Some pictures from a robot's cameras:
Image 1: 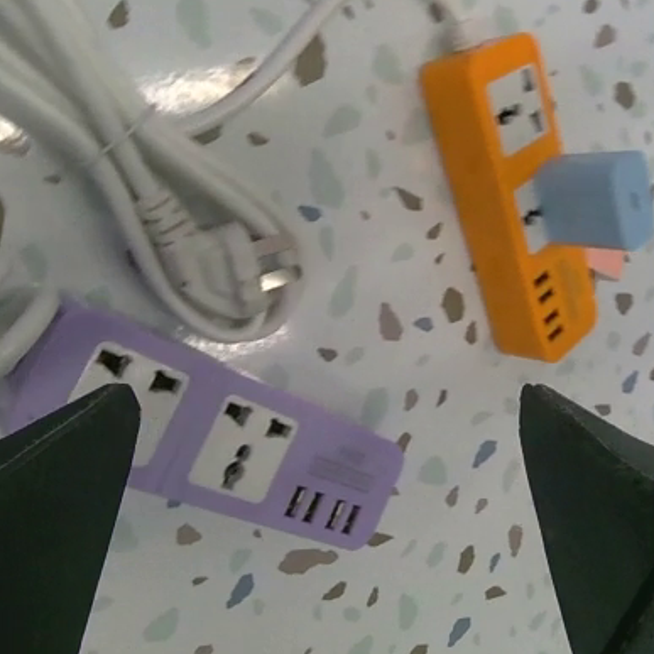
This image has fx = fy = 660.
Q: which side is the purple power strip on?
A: left
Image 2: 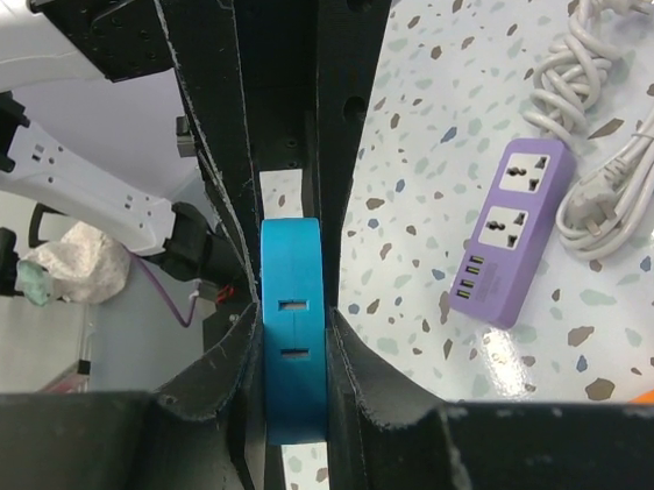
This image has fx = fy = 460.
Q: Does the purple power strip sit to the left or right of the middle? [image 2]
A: right
